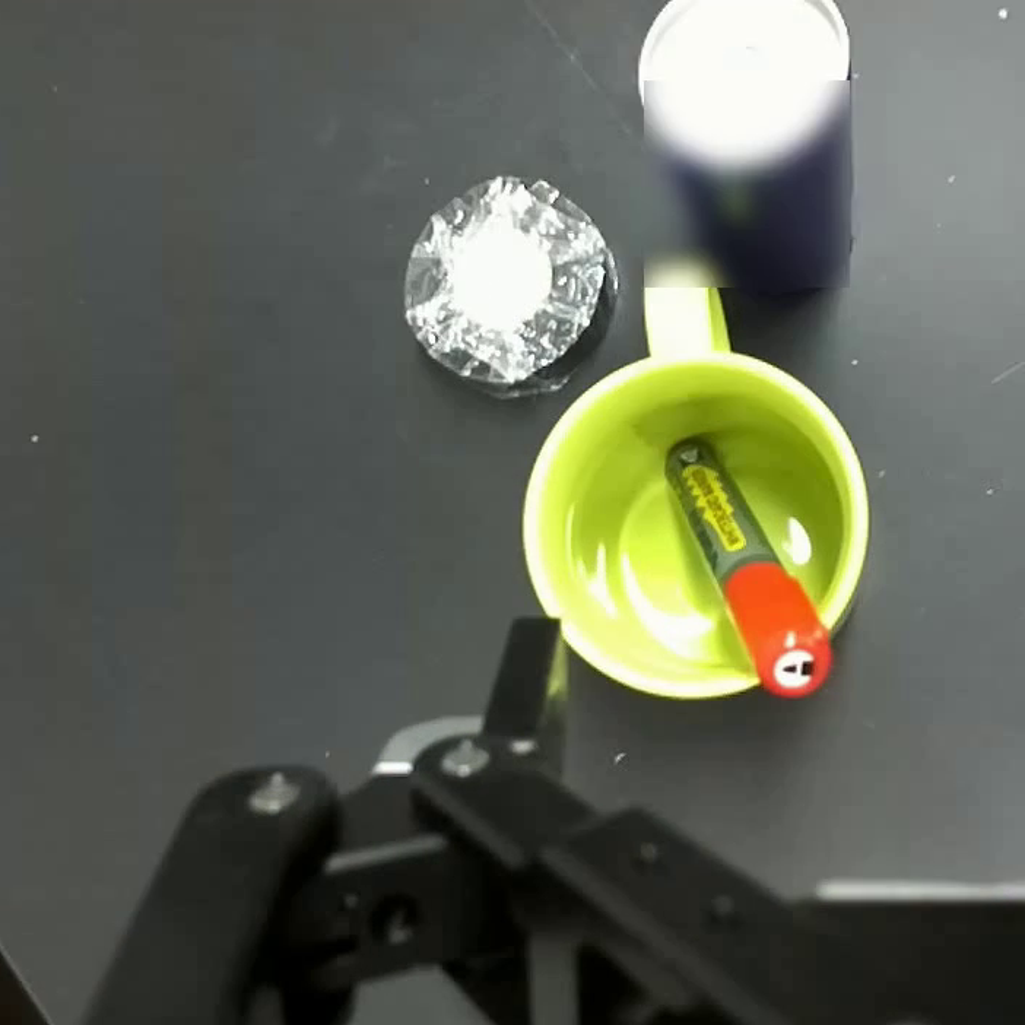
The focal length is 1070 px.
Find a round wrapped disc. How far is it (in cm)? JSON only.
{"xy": [507, 286], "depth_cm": 36.5}
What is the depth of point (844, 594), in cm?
26.5
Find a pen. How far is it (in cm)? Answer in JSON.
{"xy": [748, 568], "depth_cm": 28.1}
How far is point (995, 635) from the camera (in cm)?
34.2
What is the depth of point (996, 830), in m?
0.34
